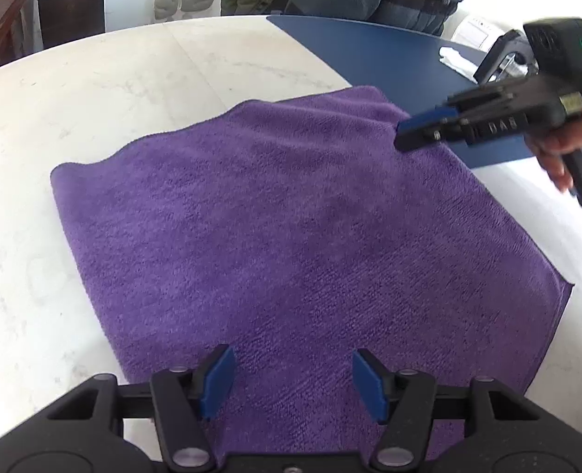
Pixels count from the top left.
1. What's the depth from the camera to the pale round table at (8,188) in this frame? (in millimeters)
197 millimeters
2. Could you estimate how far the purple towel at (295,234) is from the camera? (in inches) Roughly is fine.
8 inches
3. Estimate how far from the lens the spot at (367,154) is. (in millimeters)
274 millimeters
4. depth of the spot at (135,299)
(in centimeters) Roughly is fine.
16 centimeters
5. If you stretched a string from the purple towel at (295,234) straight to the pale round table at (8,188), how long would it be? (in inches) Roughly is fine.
9 inches
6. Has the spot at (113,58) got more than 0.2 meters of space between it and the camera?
yep
